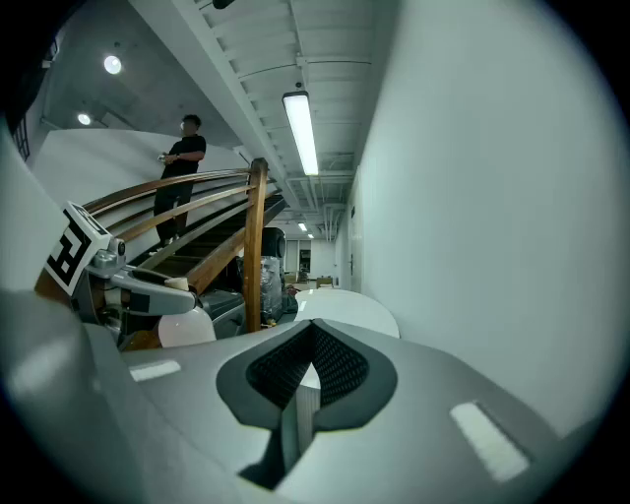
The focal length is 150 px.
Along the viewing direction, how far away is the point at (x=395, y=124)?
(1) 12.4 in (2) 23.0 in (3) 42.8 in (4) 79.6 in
2
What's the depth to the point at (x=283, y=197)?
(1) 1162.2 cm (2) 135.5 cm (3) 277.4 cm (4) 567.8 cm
3
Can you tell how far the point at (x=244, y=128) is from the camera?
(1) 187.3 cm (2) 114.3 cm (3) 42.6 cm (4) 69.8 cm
2
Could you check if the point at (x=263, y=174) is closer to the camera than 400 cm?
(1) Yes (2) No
1
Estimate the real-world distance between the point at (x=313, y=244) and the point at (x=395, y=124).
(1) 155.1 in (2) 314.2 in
1
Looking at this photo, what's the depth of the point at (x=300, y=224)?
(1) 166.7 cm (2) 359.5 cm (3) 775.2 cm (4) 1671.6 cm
2
